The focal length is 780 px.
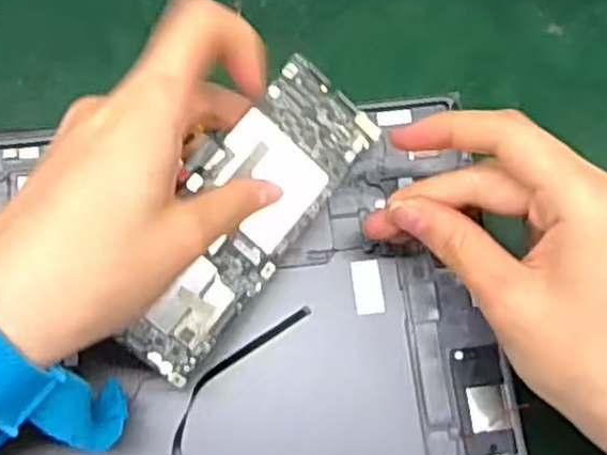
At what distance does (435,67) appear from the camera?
36.4 centimetres

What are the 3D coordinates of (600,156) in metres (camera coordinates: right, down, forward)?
(0.135, -0.033, 0.360)

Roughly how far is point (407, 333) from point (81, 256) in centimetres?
14.2

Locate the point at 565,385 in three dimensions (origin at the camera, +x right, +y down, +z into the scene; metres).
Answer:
(0.082, 0.050, 0.249)

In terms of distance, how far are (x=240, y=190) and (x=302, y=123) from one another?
4.6cm

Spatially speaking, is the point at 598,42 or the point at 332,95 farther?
the point at 598,42

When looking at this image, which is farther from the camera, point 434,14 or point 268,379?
point 434,14

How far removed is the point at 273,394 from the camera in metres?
0.302

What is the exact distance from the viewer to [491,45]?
369 mm

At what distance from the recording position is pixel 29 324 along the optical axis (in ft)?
0.700

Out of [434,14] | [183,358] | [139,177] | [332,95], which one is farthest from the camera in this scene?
[434,14]

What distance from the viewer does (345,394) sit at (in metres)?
0.303

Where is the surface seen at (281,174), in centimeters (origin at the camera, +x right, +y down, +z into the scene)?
(-0.8, -2.0, 28.9)

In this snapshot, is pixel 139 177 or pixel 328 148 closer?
pixel 139 177

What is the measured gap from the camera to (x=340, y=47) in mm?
362

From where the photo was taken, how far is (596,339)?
0.795 ft

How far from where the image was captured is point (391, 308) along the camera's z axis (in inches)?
12.21

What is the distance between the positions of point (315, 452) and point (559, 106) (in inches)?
7.62

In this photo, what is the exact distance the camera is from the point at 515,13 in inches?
14.71

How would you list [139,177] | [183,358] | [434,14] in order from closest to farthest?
[139,177], [183,358], [434,14]

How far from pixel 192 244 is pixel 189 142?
5.2cm

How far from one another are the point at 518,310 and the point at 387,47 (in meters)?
0.161

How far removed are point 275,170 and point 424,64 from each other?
0.377 ft
